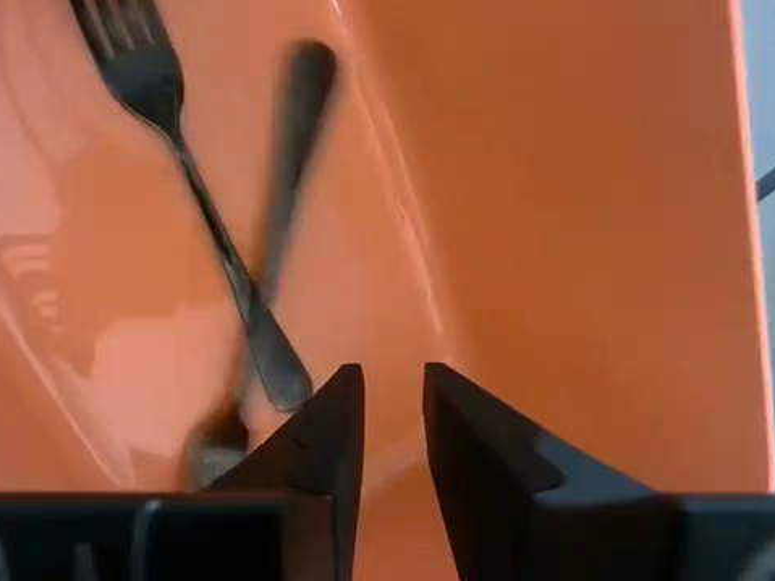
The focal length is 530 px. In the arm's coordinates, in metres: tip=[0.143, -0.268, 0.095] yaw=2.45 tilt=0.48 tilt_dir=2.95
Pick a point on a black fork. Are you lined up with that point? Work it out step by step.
Black fork: at (120, 25)
Spot straight below the gripper: (267, 307)
Gap right in the image ~ -0.048 m
Gap up in the image ~ 0.093 m
Image right, in the arm's axes = (cos(yaw), sin(yaw)) = (cos(2.45), sin(2.45)) = (-0.770, 0.638)
Image up, in the arm's axes = (-sin(yaw), cos(yaw)) = (-0.638, -0.770)
Move = gap right * image right + gap up * image up = -0.048 * (-0.770, 0.638) + 0.093 * (-0.638, -0.770) = (-0.022, -0.102) m
Target = tip + move = (0.143, -0.268) + (-0.022, -0.102) = (0.121, -0.370) m
Length of the move = sqrt((-0.022)**2 + (-0.102)**2) = 0.104 m
Lined up (within 0.02 m)? 0.104 >= 0.02, so no
